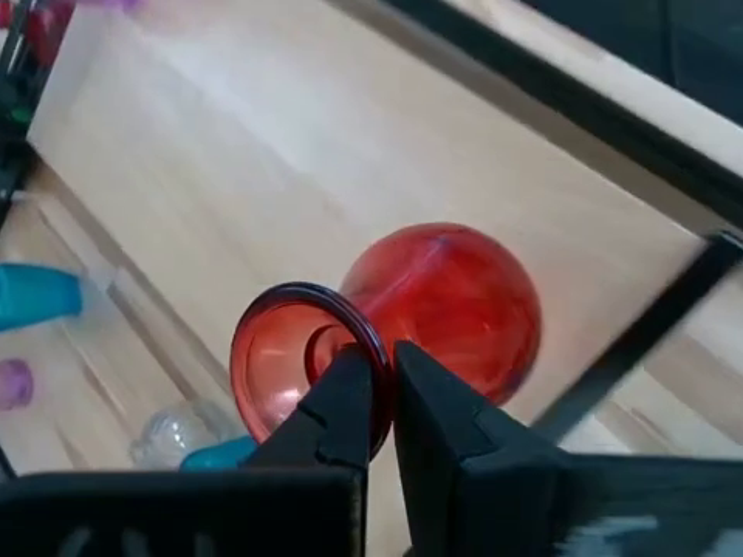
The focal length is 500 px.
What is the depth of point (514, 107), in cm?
34.7
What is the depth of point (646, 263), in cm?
18.8
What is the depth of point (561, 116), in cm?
33.3
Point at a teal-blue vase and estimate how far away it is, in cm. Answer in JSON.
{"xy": [17, 294], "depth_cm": 52.1}
